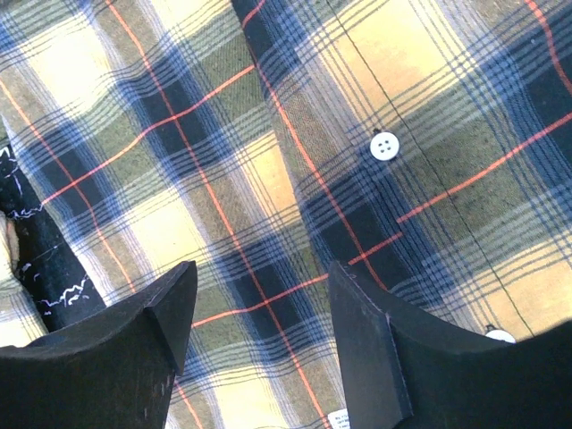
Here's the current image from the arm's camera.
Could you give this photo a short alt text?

A robot gripper hovers over a plaid garment with buttons.

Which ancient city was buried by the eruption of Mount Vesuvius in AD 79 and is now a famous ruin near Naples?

Pompeii

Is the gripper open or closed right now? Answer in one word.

Open

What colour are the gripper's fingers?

Black

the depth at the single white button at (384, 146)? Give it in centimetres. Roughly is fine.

~18 centimetres

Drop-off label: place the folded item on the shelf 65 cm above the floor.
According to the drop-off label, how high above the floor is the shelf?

65 cm

